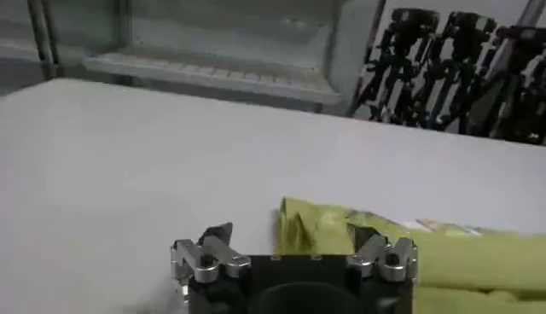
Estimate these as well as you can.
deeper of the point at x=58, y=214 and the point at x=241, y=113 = the point at x=241, y=113
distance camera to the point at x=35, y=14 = 78 centimetres
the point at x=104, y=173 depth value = 31 centimetres
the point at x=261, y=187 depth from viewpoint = 33 centimetres
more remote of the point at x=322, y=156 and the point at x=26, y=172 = the point at x=322, y=156
